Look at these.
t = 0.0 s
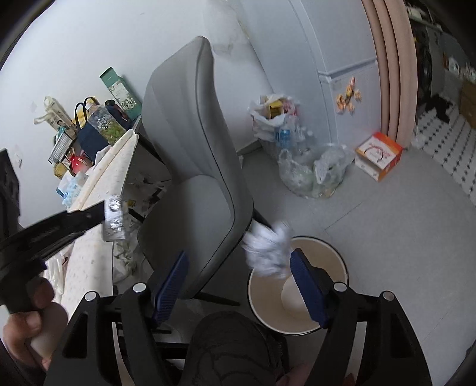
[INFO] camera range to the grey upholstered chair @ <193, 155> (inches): 25
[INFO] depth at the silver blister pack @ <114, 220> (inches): 6
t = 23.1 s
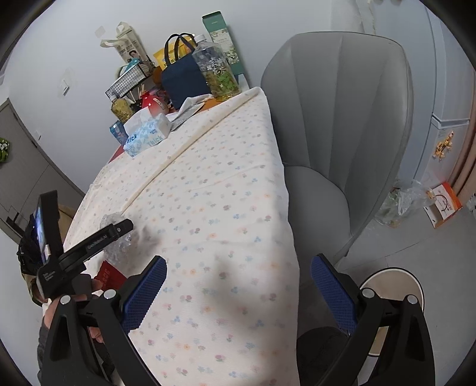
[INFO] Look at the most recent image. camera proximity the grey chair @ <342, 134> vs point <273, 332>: point <273, 332>
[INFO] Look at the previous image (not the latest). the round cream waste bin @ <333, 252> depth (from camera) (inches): 15
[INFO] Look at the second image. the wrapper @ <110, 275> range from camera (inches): 8
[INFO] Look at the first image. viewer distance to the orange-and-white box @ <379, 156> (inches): 29
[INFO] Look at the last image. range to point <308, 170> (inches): 24
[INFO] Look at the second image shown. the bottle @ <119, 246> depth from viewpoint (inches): 9
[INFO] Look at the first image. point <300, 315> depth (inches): 19
